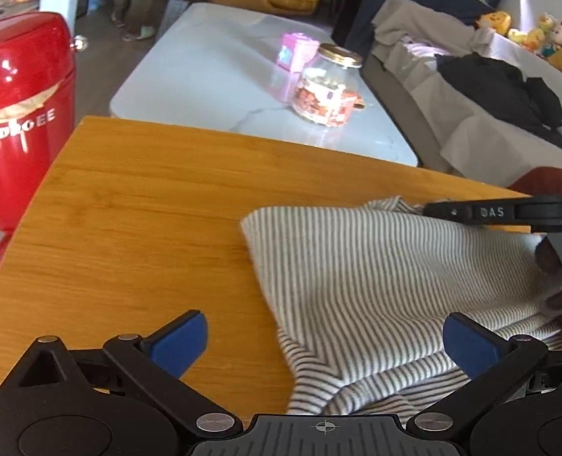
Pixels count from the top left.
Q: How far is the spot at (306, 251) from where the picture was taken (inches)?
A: 8.2 in or so.
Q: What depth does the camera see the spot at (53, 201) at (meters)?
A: Estimated at 0.232 m.
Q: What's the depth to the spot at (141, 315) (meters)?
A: That's 0.192 m.
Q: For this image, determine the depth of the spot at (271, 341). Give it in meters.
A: The depth is 0.202 m.
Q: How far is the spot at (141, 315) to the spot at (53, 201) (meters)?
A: 0.117 m or so.
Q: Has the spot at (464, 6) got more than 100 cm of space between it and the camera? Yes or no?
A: yes
